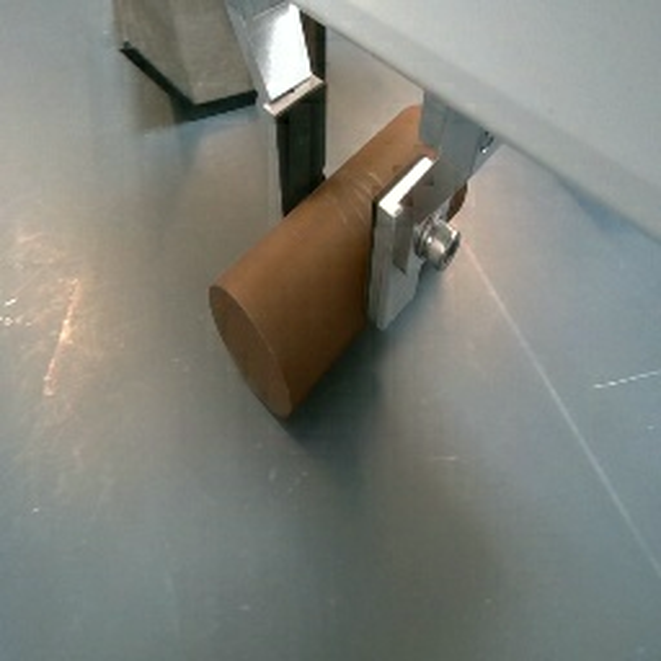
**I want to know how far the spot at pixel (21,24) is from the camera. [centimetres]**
26.8 centimetres.

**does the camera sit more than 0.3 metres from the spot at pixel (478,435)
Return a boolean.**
False

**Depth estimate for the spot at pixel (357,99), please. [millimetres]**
234 millimetres.

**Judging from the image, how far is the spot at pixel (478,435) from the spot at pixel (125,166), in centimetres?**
19.2 centimetres.

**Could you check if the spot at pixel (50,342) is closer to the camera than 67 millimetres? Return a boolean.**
False

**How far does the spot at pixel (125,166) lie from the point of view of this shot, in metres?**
0.205 metres.

